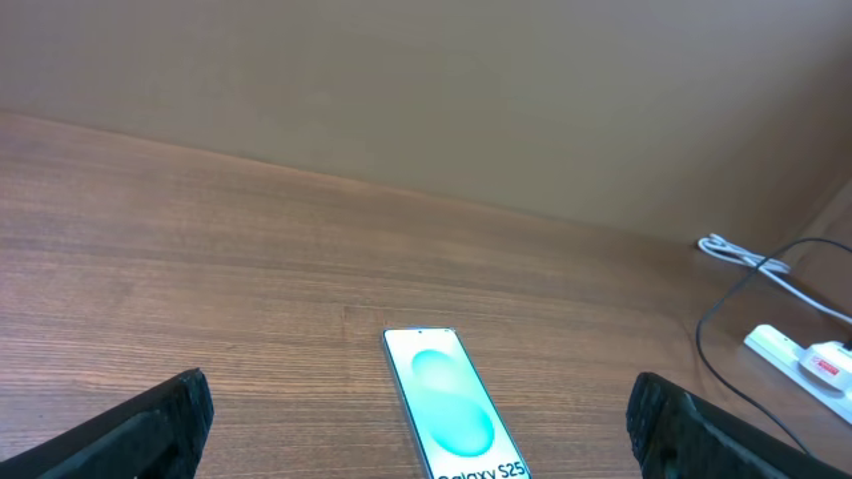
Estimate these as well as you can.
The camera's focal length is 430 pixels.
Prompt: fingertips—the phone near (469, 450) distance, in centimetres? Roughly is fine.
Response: 22 centimetres

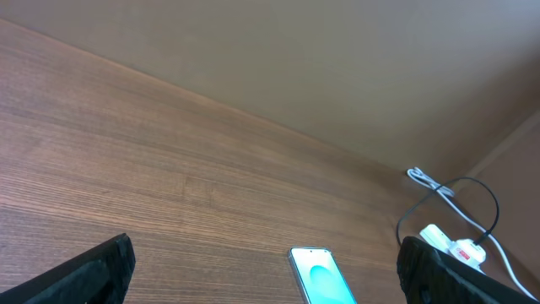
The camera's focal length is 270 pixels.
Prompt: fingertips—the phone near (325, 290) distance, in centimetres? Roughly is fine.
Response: 27 centimetres

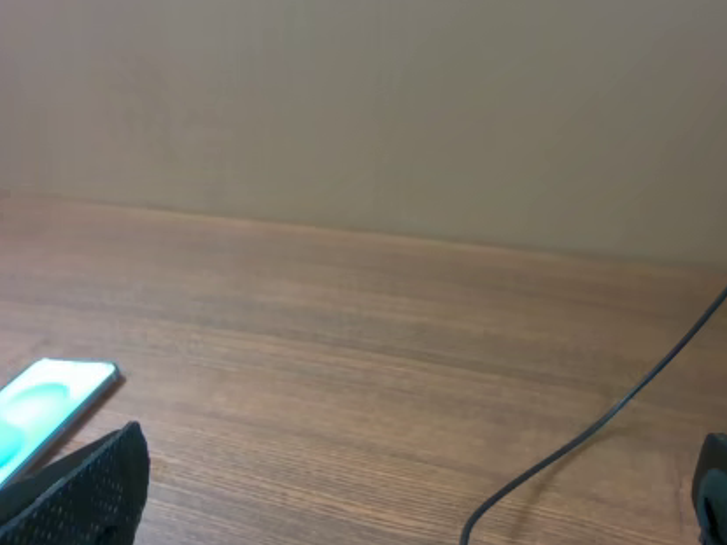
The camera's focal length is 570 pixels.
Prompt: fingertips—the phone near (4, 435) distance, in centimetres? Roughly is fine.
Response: 37 centimetres

